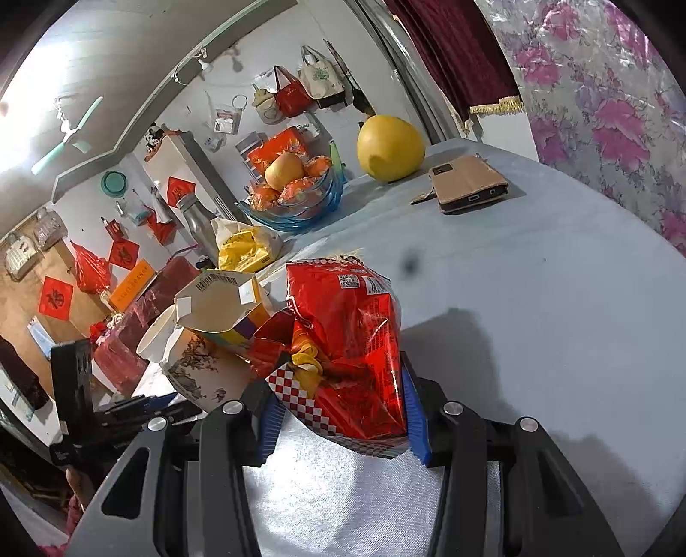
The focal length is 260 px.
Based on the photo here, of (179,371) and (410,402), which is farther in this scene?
(179,371)

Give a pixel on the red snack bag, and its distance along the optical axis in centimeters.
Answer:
[352,343], 9.8 centimeters

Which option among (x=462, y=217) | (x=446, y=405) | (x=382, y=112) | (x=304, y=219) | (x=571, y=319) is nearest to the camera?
(x=446, y=405)

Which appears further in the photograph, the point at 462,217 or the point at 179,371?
the point at 462,217

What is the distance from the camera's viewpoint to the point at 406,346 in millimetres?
174

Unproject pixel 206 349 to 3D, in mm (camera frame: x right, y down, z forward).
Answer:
(-114, 49, 192)

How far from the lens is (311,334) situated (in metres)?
0.10

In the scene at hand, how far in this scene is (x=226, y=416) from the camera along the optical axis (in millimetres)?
68

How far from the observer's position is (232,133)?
6.636 ft

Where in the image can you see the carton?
(223, 304)

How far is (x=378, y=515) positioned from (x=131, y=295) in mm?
1840

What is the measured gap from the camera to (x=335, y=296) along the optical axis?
103 millimetres

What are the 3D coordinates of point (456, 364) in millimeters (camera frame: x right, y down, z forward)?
(65, 44, 142)

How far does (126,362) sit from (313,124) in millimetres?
2308

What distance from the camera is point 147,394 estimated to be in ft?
1.09

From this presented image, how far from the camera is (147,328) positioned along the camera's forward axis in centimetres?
130.0

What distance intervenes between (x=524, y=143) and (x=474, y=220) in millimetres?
525

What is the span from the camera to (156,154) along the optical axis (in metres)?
1.82

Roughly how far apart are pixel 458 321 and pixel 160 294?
1.83m
